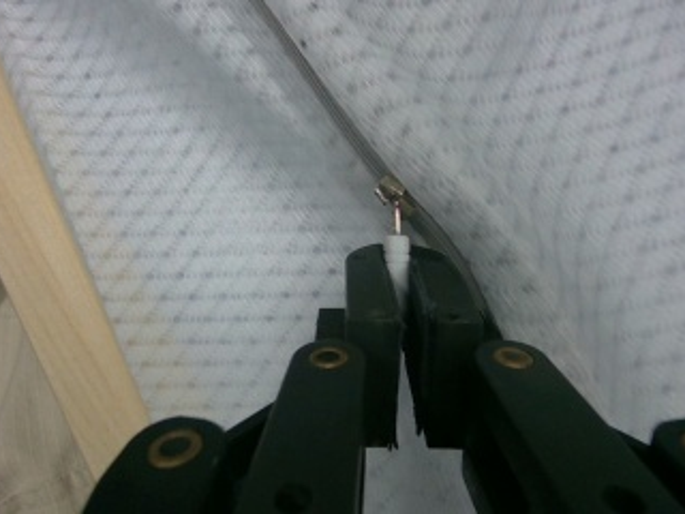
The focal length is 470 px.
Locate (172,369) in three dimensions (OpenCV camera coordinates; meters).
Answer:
(-0.052, 0.034, 0.142)

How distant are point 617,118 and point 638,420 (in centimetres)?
9.2

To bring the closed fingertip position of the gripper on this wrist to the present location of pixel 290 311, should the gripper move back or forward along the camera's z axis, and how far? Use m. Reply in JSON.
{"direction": "forward", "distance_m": 0.029}

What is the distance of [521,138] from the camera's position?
0.477 ft

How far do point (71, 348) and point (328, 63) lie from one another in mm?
117

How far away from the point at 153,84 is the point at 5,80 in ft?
0.200

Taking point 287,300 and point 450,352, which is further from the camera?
point 287,300

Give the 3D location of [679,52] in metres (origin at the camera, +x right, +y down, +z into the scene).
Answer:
(0.105, -0.064, 0.141)

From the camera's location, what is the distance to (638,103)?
143mm

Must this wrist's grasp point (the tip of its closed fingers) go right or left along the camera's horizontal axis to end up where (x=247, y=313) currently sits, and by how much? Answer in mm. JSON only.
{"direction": "left", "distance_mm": 40}

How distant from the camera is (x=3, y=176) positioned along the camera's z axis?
157 millimetres

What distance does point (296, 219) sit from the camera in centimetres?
14.5

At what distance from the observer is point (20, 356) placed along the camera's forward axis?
19.1 centimetres

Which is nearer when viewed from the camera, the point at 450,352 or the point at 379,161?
the point at 450,352

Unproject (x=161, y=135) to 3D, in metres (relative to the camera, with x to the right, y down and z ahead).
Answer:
(-0.056, -0.038, 0.146)

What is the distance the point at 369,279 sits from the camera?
0.293 ft

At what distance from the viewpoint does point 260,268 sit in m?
0.142

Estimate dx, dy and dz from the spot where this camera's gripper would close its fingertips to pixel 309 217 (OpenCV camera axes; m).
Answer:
(-0.022, -0.021, 0.033)

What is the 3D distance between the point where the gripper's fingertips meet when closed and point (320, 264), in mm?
37

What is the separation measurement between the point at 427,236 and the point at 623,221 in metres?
0.062

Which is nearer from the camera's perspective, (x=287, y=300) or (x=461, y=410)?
(x=461, y=410)

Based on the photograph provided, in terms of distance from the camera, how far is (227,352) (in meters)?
0.141

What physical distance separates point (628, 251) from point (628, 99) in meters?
0.048

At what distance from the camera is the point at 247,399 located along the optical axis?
136 mm

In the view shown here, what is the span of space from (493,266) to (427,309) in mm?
57
